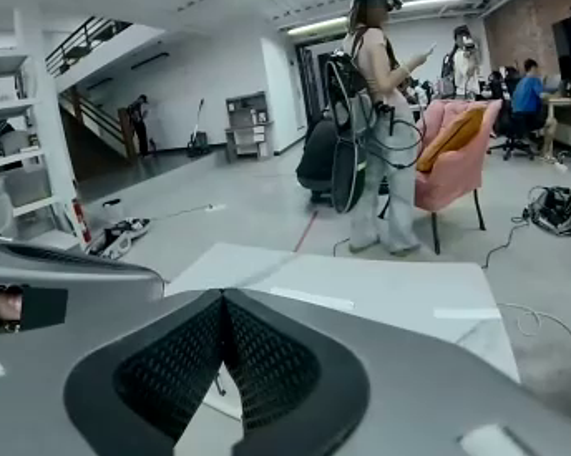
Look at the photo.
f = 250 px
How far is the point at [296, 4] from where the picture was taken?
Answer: 3.53 m
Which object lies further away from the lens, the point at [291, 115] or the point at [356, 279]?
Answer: The point at [291, 115]
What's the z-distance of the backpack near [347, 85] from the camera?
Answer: 1.19 m
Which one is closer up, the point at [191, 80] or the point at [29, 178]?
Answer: The point at [29, 178]
